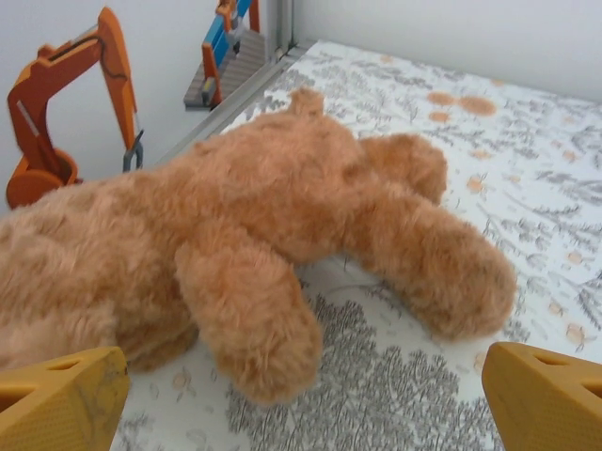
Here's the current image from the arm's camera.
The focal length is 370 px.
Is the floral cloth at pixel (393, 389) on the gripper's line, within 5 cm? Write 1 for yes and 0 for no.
0
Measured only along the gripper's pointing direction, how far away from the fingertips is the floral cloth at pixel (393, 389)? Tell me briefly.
8.5 cm ahead.
